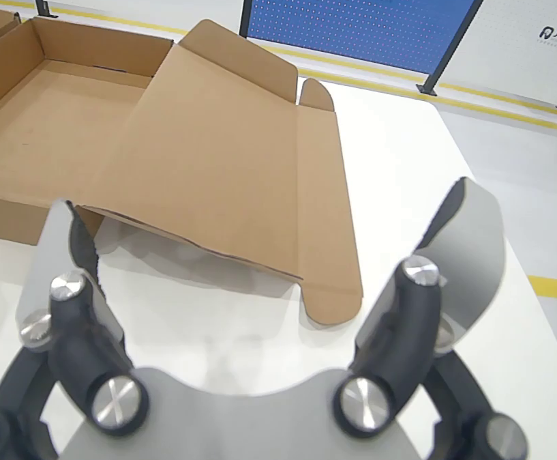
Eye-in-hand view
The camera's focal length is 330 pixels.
The image puts the point at [217, 209] at a depth of 30.5 cm.
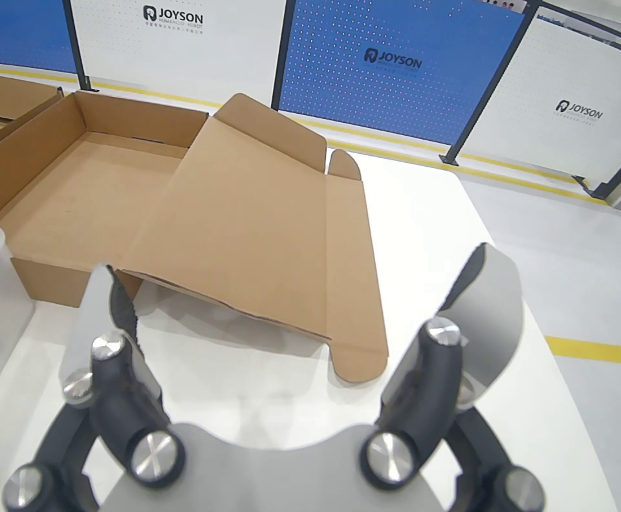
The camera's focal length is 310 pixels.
The image puts the point at [371, 277] at a depth of 39.1 cm.
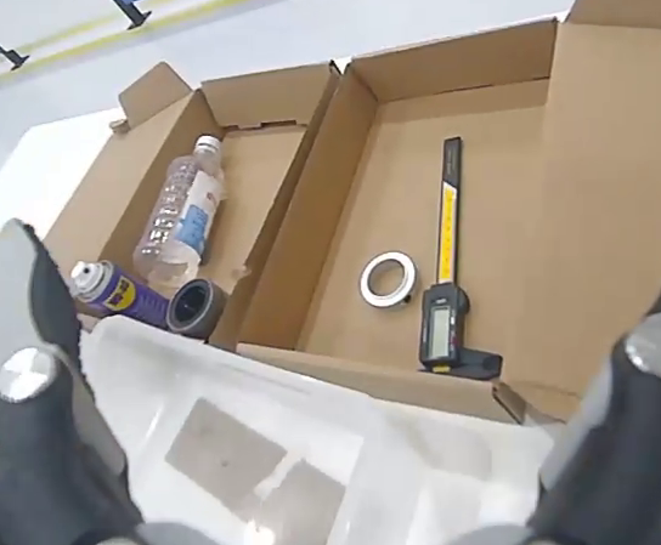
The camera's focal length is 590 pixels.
The image puts the point at [212, 327] at a depth of 50.3 cm.
